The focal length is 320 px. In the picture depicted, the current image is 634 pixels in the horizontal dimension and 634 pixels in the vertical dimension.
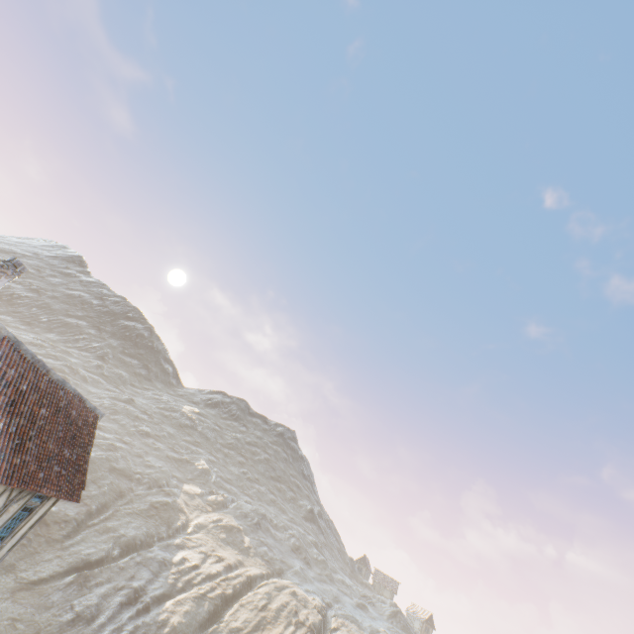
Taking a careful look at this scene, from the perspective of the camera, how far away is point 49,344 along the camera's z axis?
73.4m

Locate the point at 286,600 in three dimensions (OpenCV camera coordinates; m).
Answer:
(-3.55, 33.38, 37.28)

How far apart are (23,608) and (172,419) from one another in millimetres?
58022

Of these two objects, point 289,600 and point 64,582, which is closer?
point 64,582

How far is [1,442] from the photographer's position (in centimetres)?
939

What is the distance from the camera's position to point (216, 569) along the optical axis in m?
37.6

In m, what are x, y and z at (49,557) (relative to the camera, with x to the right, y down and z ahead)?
(-23.11, 20.72, 27.34)

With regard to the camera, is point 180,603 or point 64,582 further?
point 180,603

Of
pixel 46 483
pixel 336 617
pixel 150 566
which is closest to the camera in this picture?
pixel 46 483

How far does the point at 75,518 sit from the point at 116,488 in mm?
8482

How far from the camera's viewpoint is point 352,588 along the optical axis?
6153cm

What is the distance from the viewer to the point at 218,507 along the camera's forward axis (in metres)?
54.0

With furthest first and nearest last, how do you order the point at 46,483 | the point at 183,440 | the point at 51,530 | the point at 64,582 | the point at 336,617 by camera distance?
the point at 183,440, the point at 336,617, the point at 51,530, the point at 64,582, the point at 46,483

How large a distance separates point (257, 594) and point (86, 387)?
2113 inches

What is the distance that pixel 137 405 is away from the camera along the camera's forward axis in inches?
2849

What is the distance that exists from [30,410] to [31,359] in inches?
69.0

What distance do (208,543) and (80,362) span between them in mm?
57513

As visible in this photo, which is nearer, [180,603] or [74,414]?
[74,414]

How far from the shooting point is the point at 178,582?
32531 mm

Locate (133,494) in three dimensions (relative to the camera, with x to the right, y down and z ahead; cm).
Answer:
(-2446, 2366, 4219)

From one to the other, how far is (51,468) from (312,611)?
40731 mm

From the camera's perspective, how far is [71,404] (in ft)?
43.5

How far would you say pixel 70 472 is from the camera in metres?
13.1
